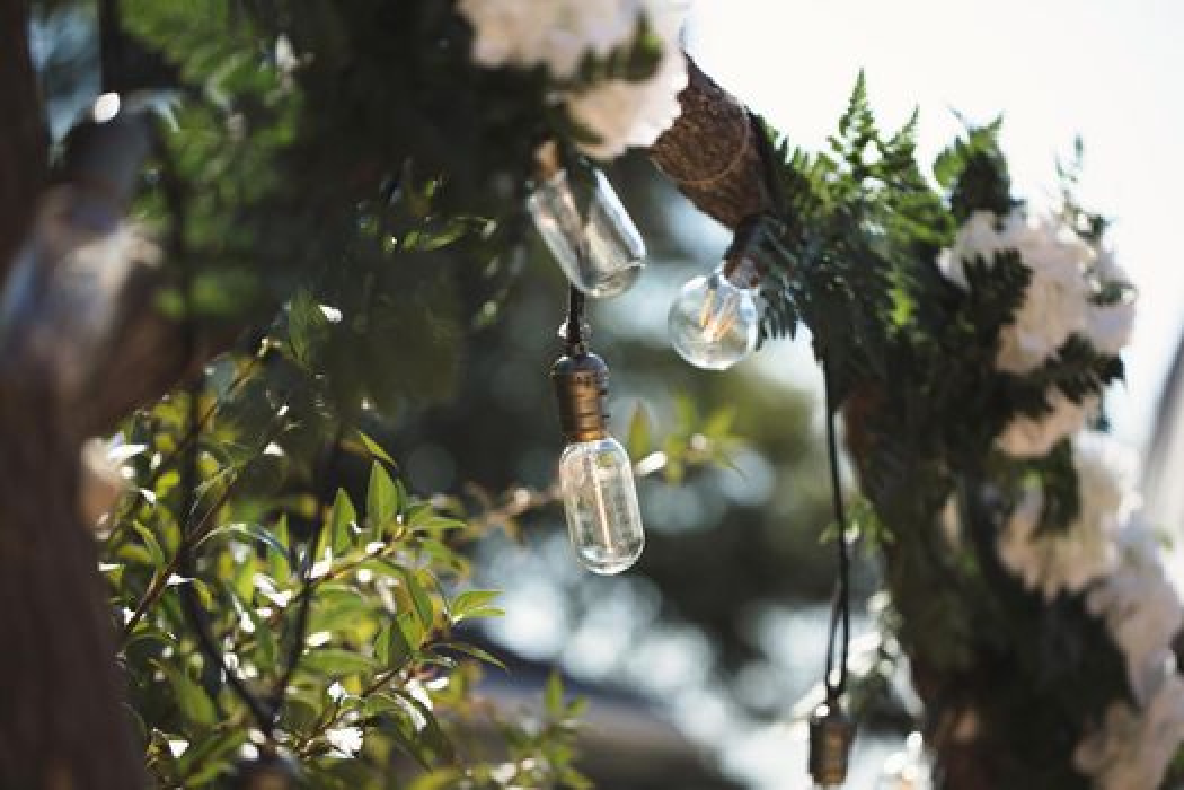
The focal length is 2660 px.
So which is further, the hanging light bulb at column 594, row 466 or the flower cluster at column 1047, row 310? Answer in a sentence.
Of the hanging light bulb at column 594, row 466 and the flower cluster at column 1047, row 310, the one farther from the camera is the flower cluster.
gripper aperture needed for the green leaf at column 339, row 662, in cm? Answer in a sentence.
In reality, the green leaf at column 339, row 662 is 1.9 centimetres wide.
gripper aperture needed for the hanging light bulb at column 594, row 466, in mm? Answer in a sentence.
For the hanging light bulb at column 594, row 466, the width is 46 millimetres.
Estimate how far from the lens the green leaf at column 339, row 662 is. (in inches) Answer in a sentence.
The green leaf at column 339, row 662 sits 73.6 inches from the camera.
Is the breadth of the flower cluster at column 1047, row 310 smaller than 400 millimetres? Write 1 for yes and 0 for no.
1
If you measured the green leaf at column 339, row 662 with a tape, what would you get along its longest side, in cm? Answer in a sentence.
A ruler laid along the green leaf at column 339, row 662 would read about 5.4 centimetres.
